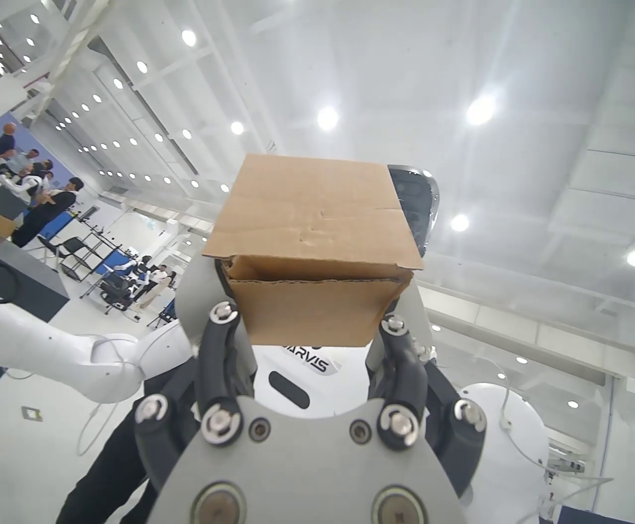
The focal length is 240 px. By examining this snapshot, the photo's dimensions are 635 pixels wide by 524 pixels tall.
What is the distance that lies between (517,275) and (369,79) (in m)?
3.680

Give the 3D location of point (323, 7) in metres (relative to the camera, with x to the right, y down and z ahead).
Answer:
(0.155, -2.881, 2.443)

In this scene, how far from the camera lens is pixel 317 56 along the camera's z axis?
9.377 ft

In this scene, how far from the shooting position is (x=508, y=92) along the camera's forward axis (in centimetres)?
233.8

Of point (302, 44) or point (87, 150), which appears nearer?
point (302, 44)

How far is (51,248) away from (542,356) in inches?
353.14

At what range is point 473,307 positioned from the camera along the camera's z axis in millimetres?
4324

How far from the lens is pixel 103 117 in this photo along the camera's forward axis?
5.431m

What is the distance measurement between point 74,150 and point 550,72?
388.67 inches

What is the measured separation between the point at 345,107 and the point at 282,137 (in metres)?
1.176

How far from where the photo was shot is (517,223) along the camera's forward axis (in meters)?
3.198

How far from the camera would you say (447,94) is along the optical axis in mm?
2631

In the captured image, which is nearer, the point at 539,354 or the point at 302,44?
the point at 302,44

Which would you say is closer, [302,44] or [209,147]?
[302,44]

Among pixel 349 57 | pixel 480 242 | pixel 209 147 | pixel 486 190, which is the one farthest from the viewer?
pixel 209 147

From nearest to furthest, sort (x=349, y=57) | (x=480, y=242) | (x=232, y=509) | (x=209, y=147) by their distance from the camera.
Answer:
1. (x=232, y=509)
2. (x=349, y=57)
3. (x=480, y=242)
4. (x=209, y=147)

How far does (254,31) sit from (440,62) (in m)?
2.363

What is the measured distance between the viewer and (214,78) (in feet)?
11.944

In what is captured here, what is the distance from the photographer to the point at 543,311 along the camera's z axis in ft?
12.414

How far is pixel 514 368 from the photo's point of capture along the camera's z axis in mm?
4172

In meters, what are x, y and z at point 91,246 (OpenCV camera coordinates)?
(-5.308, -0.457, 5.498)

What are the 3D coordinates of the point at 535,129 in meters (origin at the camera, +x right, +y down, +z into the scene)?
(2.492, -1.503, 2.408)

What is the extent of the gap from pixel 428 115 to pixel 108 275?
682.6 centimetres
